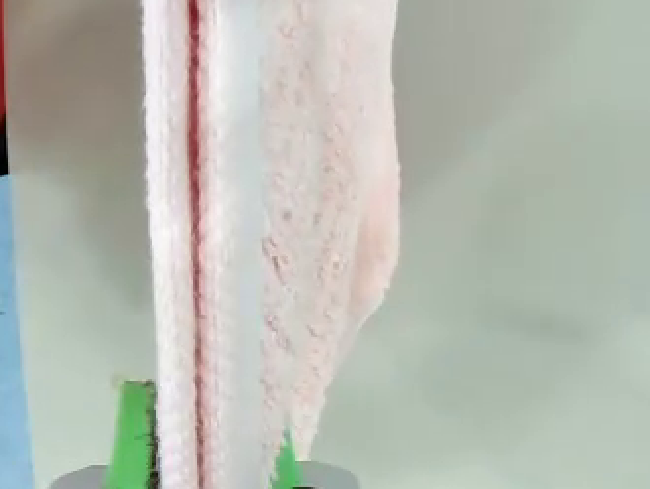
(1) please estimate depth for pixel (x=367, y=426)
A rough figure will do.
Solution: 0.55 m
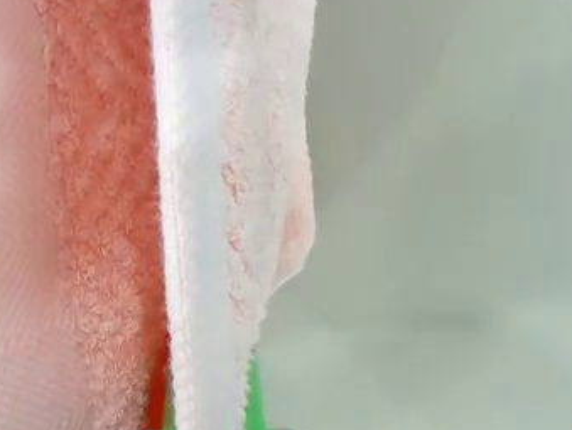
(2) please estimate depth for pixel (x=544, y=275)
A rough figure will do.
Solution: 0.47 m
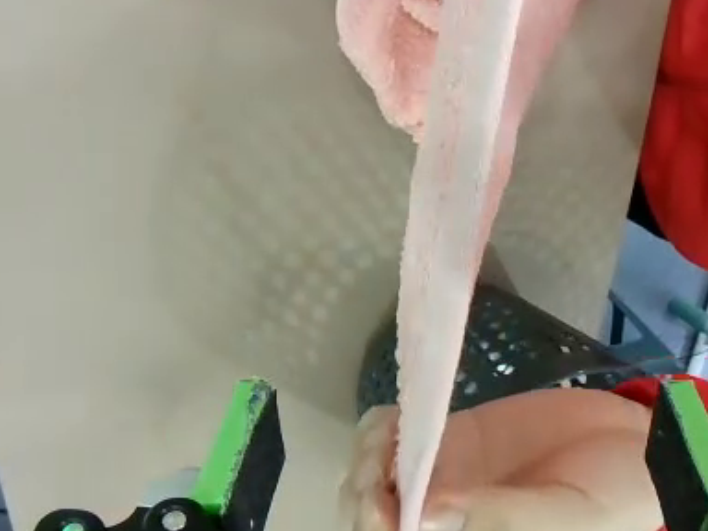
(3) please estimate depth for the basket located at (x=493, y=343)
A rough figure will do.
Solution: 0.47 m
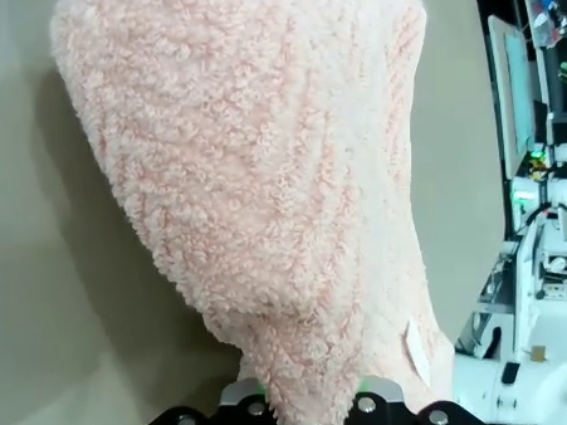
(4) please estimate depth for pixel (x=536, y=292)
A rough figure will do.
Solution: 2.04 m
